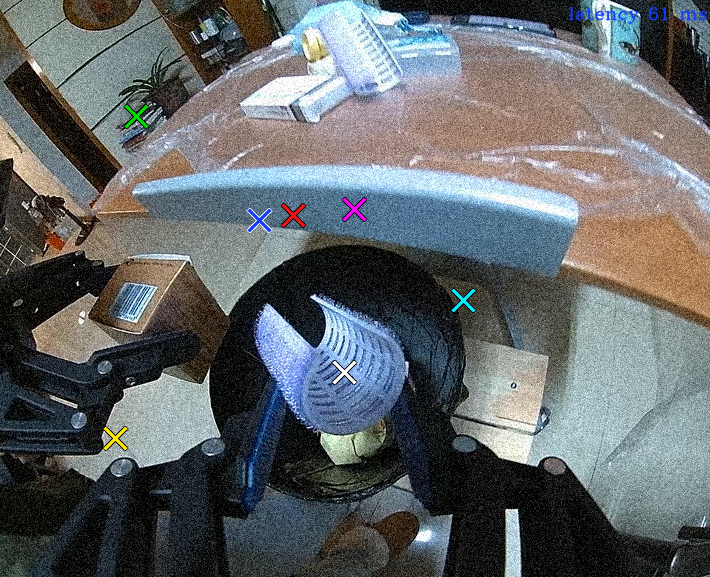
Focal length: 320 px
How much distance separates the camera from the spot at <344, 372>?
9.4 cm

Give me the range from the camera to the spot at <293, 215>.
15.6 cm

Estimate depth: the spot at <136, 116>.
112.2 cm

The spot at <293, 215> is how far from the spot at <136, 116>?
166.9 cm

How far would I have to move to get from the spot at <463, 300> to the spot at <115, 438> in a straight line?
155.2 cm

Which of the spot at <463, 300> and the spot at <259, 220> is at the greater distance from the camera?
the spot at <463, 300>

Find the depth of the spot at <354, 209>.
13.3 cm

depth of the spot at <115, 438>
99.9 cm

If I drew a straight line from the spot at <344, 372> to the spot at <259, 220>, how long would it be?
11.5 cm

